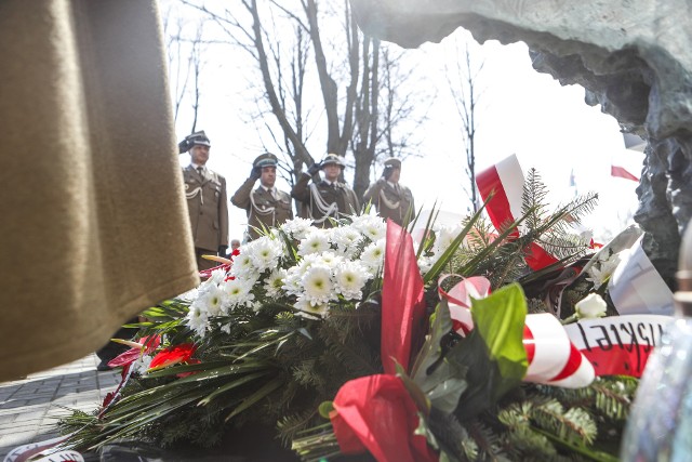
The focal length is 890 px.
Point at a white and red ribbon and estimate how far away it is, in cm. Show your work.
Location: (570, 340)
Opposite edges: (451, 314), (648, 357)
Size in pixels = √((648 - 451)² + (357 - 314)²) = 202 px
Actual size ≈ 30.4 cm
Depth = focal length · actual size / size in pixels = 890 · 30.4 / 202 = 133.9 cm
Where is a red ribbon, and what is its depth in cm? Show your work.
Location: (400, 300)
Opposite edges: (394, 373), (400, 226)
Size in pixels = √((400 - 394)² + (373 - 226)²) = 147 px
Actual size ≈ 23.9 cm
Depth = focal length · actual size / size in pixels = 890 · 23.9 / 147 = 144.7 cm
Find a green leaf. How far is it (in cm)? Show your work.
Location: (491, 351)
Opposite edges: (469, 418), (513, 284)
Size in pixels = √((513 - 469)² + (418 - 284)²) = 141 px
Actual size ≈ 19.8 cm
Depth = focal length · actual size / size in pixels = 890 · 19.8 / 141 = 125.0 cm
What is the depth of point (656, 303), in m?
1.60
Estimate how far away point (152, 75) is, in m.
1.31
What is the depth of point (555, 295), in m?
1.77
